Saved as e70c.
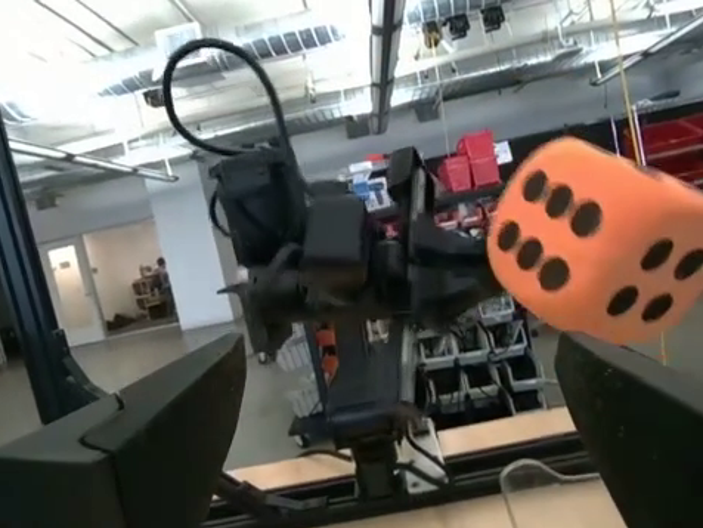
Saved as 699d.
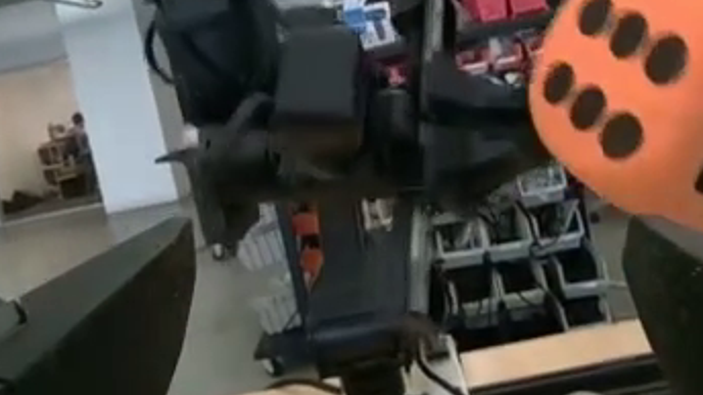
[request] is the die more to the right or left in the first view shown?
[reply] right
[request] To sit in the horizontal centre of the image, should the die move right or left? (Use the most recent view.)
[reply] left
